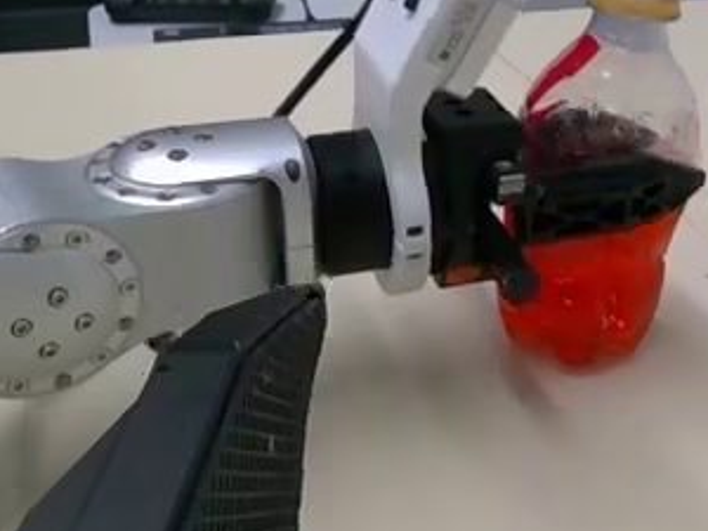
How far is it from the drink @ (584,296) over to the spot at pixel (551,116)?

6.7 cm

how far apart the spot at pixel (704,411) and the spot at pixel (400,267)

12.3 cm

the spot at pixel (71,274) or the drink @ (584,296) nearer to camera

the spot at pixel (71,274)

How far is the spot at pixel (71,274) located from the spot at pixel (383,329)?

13.5 cm

